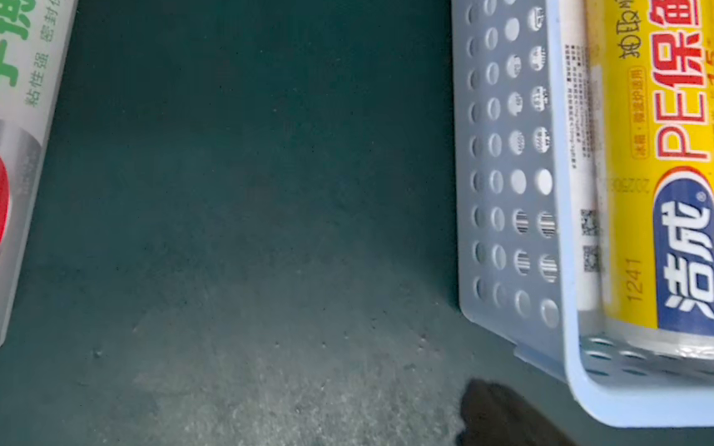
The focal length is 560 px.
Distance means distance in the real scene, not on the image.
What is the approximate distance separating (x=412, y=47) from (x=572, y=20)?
0.07 m

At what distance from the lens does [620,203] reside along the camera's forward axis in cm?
25.3

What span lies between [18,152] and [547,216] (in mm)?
199

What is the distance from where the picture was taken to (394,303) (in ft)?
0.96

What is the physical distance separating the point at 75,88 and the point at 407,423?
8.32 inches

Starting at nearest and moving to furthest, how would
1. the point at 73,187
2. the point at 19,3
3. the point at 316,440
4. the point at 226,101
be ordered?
the point at 19,3, the point at 73,187, the point at 226,101, the point at 316,440

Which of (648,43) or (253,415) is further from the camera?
(253,415)

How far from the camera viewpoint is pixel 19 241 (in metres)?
0.20

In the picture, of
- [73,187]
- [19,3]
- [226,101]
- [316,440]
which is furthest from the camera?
[316,440]

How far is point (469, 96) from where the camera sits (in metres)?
0.28

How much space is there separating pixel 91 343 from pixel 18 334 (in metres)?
0.03

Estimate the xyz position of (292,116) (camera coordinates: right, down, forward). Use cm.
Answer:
(-3.1, -4.7, 26.9)

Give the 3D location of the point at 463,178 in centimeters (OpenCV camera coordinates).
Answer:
(4.8, -2.2, 29.0)

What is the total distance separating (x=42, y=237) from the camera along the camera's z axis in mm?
229

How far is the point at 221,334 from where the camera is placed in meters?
0.26

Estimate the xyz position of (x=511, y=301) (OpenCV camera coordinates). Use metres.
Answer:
(0.058, 0.026, 0.260)

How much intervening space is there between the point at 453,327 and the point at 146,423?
150 mm

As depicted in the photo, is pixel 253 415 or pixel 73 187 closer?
pixel 73 187

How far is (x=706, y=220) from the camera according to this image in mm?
244

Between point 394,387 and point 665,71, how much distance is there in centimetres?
16.8

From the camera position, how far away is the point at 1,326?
19.6cm

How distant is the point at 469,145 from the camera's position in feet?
0.94

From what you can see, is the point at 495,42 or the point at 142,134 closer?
the point at 142,134
